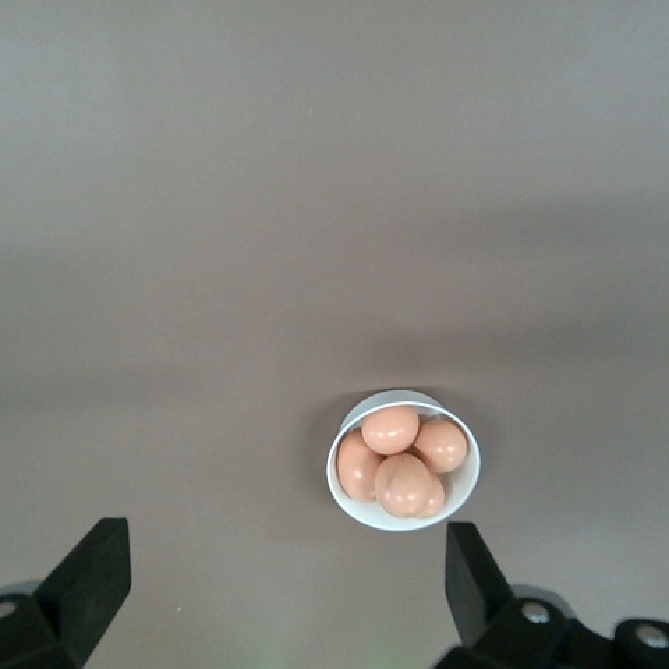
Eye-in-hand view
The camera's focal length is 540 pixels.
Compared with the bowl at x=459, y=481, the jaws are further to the left in the image.
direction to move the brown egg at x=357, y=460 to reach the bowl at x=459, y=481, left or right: right
